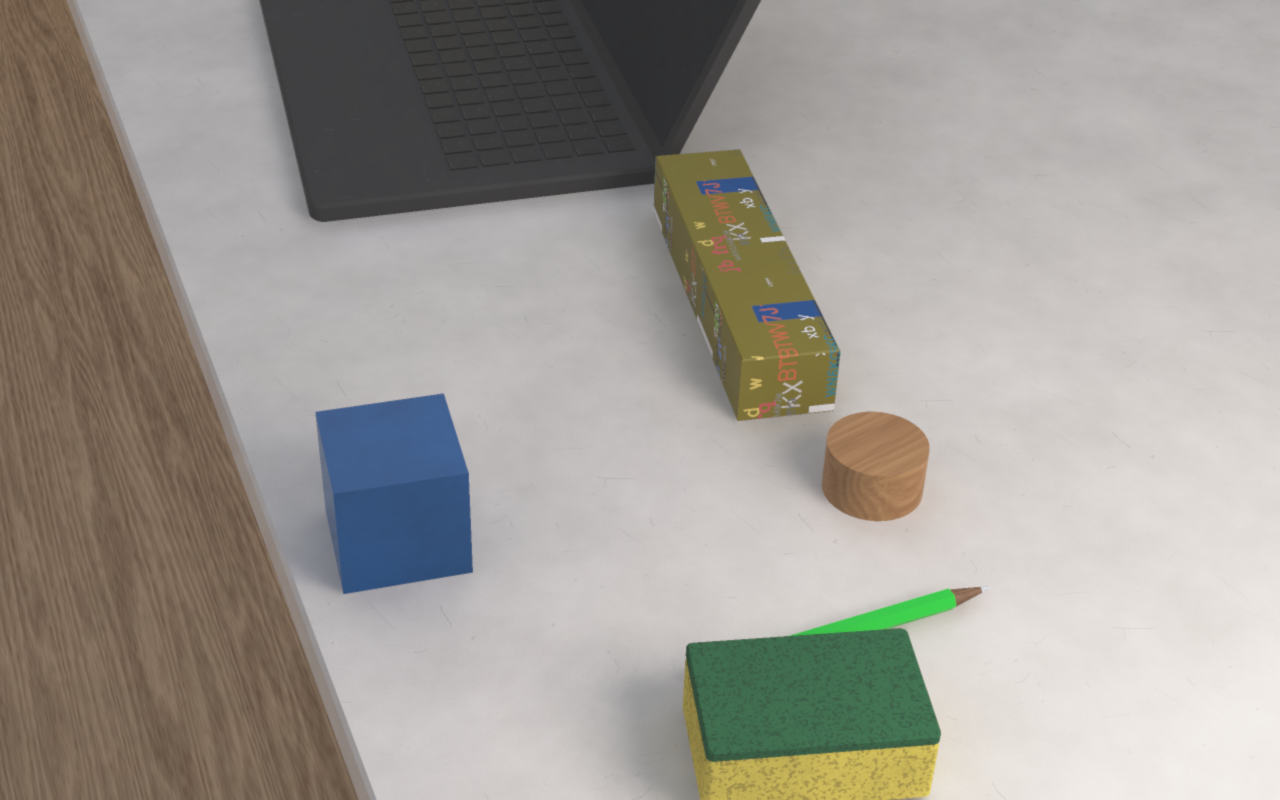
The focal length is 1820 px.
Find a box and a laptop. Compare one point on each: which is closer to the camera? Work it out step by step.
Box: at (745, 287), depth ≈ 92.1 cm
Laptop: at (490, 95), depth ≈ 112.8 cm
Depths: 92.1 < 112.8
Closer to the camera: box
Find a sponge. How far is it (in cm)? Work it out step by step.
Location: (810, 717)
Edge pixels: (687, 728), (933, 711)
Apparent size = √((933 - 687)² + (728 - 711)²) = 247 px
Actual size ≈ 9.5 cm
Depth = focal length × actual size / apparent size = 1820 × 9.5 / 247 = 70.0 cm
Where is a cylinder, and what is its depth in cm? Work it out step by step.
Location: (875, 466)
Edge pixels: (824, 458), (925, 474)
Apparent size = √((925 - 824)² + (474 - 458)²) = 102 px
Actual size ≈ 4.6 cm
Depth = focal length × actual size / apparent size = 1820 × 4.6 / 102 = 82.1 cm
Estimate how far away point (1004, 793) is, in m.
0.71
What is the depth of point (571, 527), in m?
0.83
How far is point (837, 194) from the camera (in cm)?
106.9
